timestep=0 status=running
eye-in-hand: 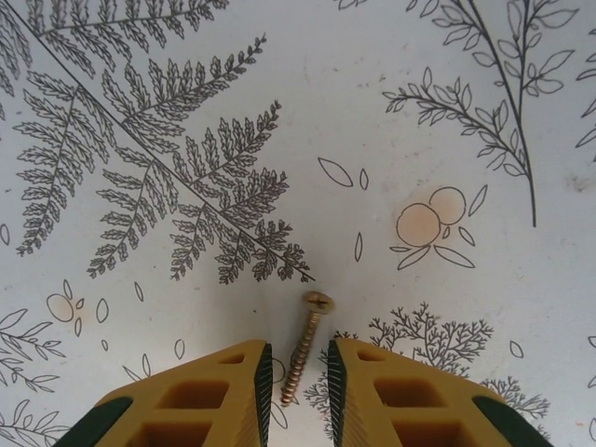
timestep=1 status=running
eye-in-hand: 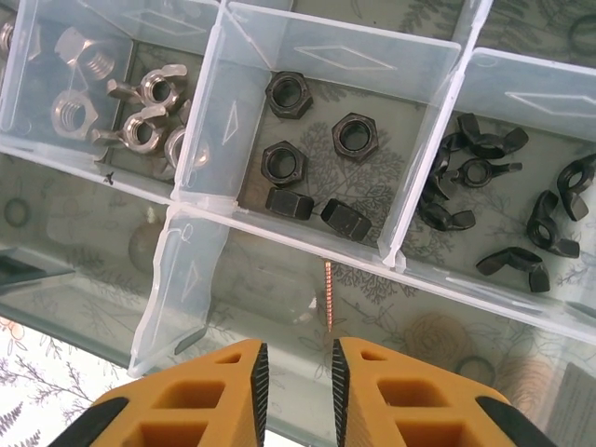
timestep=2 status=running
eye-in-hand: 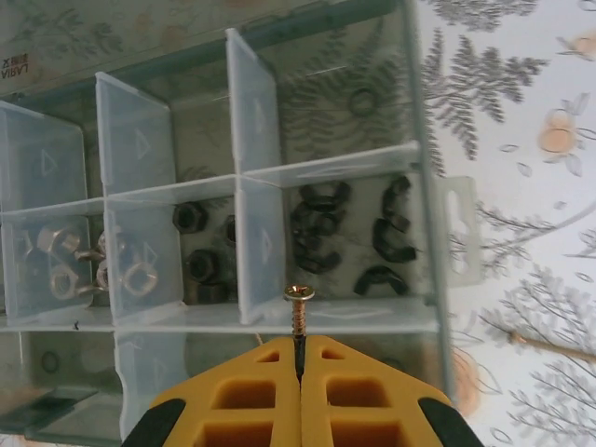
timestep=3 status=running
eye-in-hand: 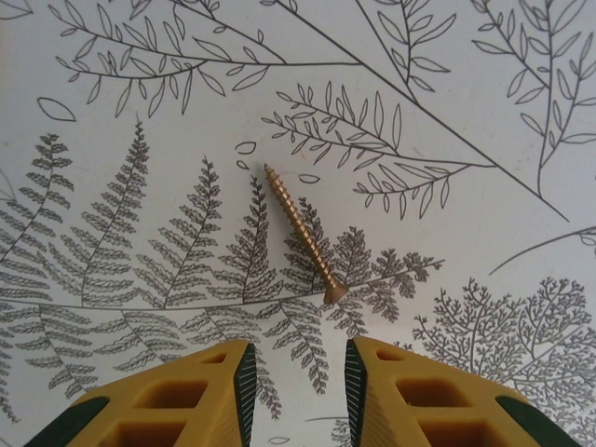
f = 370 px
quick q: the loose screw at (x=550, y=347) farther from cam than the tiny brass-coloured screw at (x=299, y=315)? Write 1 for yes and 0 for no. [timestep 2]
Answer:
1
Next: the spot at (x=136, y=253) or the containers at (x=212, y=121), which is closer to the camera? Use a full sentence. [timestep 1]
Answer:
Looking at the spot at (x=136, y=253) and the containers at (x=212, y=121), the camera sits closer to the containers at (x=212, y=121).
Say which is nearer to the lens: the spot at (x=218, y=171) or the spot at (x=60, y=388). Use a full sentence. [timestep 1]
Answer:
The spot at (x=218, y=171) and the spot at (x=60, y=388) differ in depth, and the closer of them is the spot at (x=218, y=171).
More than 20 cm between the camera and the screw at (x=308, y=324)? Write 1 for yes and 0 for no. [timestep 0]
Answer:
0
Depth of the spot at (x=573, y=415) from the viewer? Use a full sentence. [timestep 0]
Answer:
Along the camera's viewing axis, the spot at (x=573, y=415) is 9.4 cm out.
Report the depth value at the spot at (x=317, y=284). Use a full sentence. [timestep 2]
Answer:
The spot at (x=317, y=284) lies at roughly 20.3 cm from the camera.
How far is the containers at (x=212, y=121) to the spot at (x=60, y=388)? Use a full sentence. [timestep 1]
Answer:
The distance of the containers at (x=212, y=121) from the spot at (x=60, y=388) is about 17.5 cm.
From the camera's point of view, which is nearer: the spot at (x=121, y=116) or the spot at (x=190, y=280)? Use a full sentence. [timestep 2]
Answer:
Of the spot at (x=121, y=116) and the spot at (x=190, y=280), nearest the camera position is the spot at (x=121, y=116).
